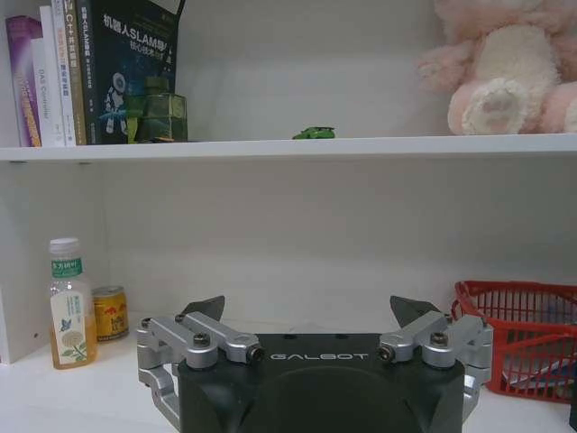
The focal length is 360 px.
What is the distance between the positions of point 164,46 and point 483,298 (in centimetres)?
73.6

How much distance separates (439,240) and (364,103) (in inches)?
10.93

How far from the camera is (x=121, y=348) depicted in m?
0.620

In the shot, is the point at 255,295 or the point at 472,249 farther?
the point at 255,295

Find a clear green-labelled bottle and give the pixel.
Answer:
(71, 302)

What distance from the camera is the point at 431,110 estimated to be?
60.5cm

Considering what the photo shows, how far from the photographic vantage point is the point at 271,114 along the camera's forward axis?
66.4cm

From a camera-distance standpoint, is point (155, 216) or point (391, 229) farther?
point (155, 216)

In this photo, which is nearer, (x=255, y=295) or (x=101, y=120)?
(x=101, y=120)

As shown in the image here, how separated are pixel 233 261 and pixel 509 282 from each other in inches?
20.02

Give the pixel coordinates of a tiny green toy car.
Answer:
[313, 134]

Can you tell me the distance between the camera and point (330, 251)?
0.675 meters

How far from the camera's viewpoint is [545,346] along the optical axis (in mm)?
448

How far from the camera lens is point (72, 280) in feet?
1.823

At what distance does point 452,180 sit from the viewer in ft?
2.004

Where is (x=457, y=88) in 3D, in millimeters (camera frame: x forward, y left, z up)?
(487, -233, 181)

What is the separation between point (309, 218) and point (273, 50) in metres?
0.315

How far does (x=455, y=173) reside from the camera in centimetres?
60.8

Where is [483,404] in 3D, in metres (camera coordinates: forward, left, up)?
(0.468, -0.260, -0.246)
